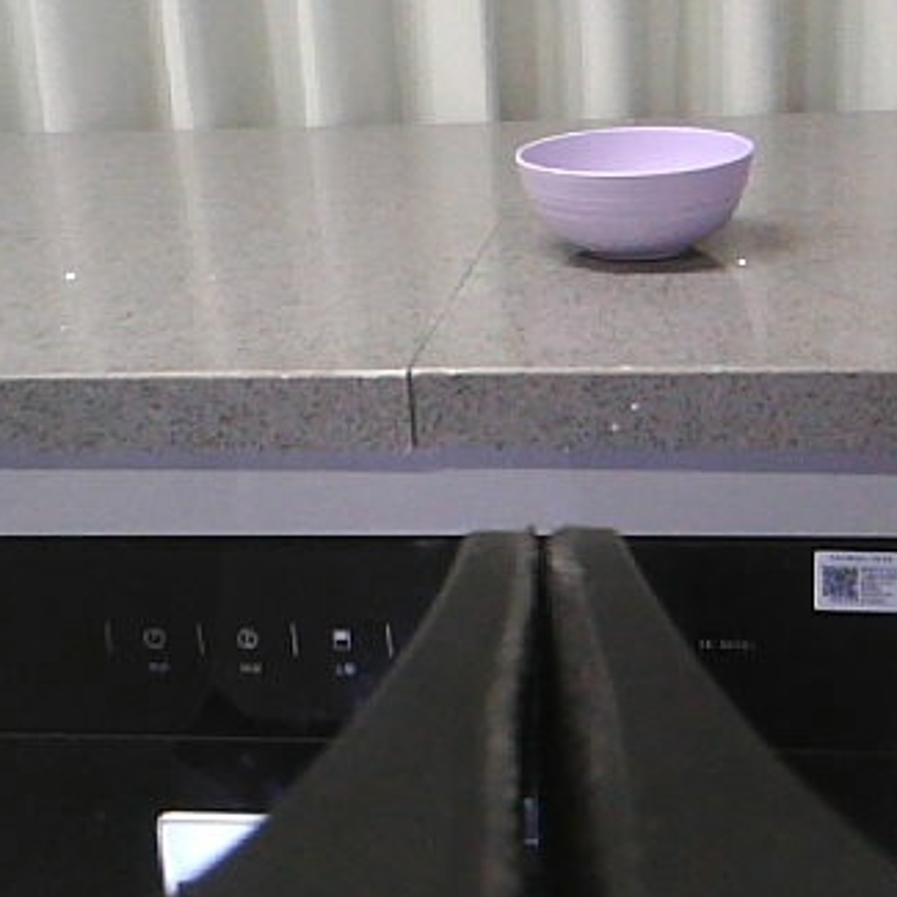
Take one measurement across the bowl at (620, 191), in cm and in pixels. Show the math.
Physical size ≈ 11.6 cm
Endpoints: (525, 191), (741, 191)
Size in pixels = 741 − 525 = 216 px
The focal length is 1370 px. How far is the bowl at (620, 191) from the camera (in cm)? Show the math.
Depth = focal length × physical size ÷ size in pixels = 1370 × 11.6 ÷ 216 = 73.6 cm
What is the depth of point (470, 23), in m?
1.199
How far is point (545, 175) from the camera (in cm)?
73.1
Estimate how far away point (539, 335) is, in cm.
64.5
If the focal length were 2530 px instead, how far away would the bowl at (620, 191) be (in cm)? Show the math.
Depth = focal length × physical size ÷ size in pixels = 2530 × 11.6 ÷ 216 = 135.9 cm
